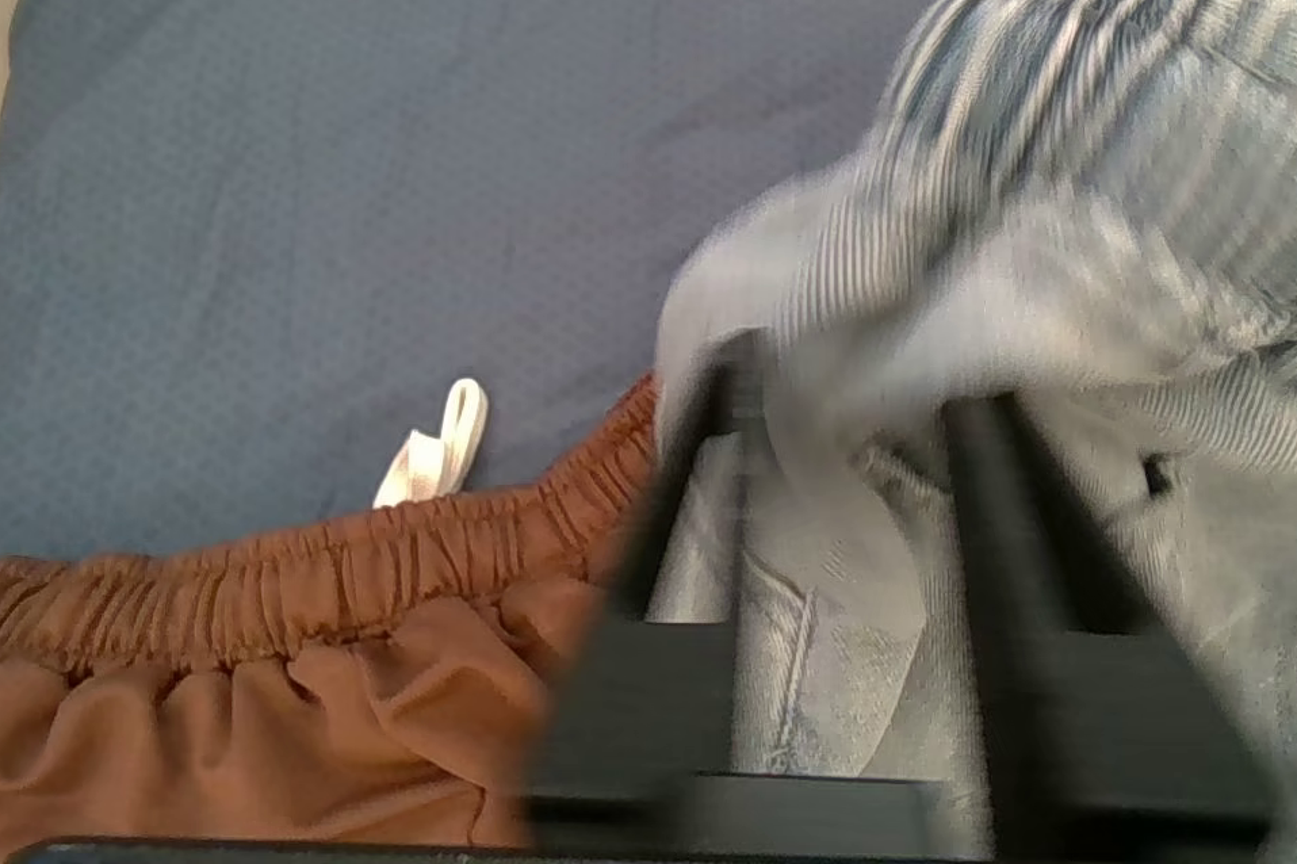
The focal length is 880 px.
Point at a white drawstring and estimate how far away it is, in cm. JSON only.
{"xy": [437, 451], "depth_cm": 33.1}
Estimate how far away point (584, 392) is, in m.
0.370
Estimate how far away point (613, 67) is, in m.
0.461
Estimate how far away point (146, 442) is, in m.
0.352
